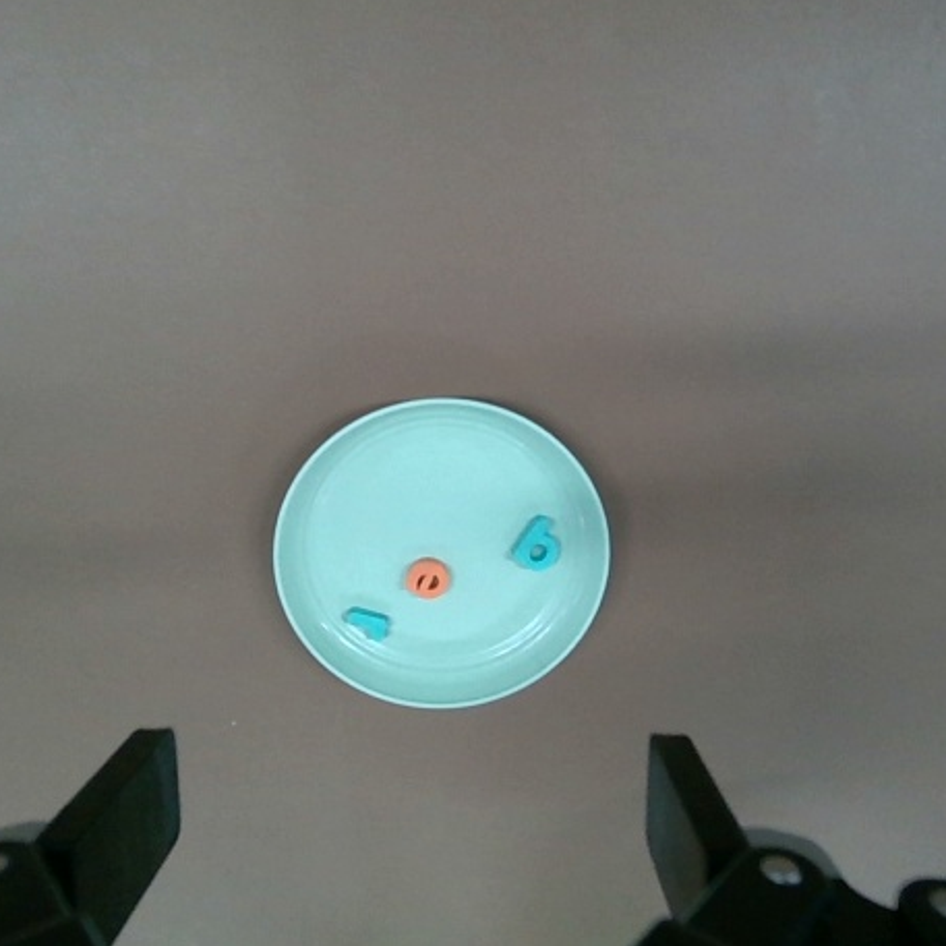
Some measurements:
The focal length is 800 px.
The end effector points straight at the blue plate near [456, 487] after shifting 4 millimeters to the right and 7 millimeters up.
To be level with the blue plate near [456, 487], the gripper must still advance 321 millimeters.
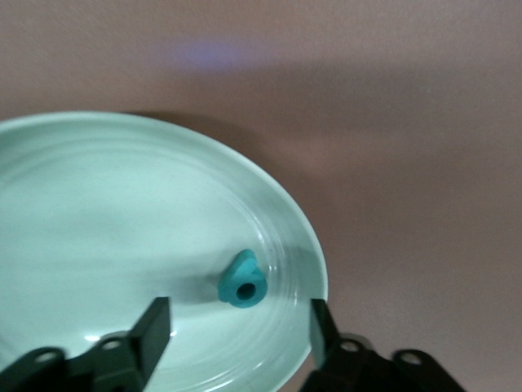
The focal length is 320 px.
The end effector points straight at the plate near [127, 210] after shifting 54 millimeters to the left and 55 millimeters up.
